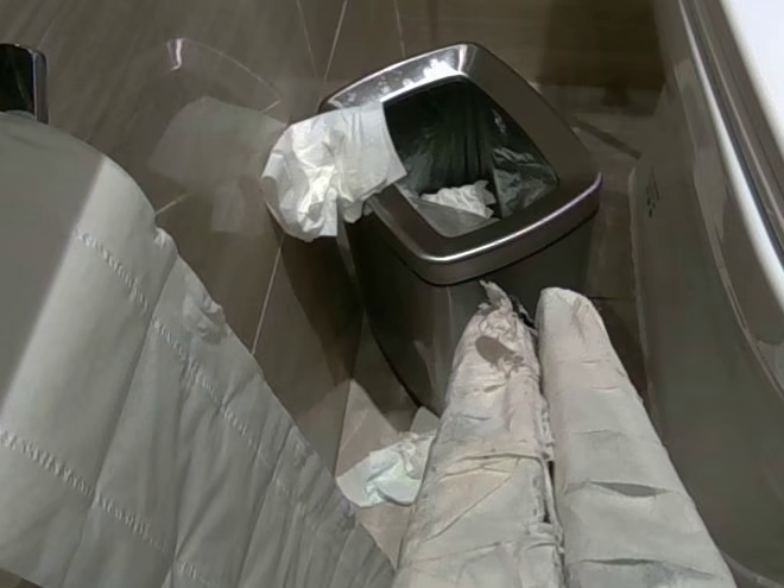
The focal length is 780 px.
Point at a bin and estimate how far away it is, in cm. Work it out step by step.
Position in the image: (474, 125)
Edges: (351, 272), (581, 144)
Span in pixels = sqrt((581 - 351)**2 + (272 - 144)**2) = 263 px
Physical span ~ 22.1 cm
Depth = focal length * physical span / span in pixels = 780 * 22.1 / 263 = 65.5 cm
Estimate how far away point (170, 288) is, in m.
0.222
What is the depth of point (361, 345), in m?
0.863
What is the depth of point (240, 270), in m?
0.522
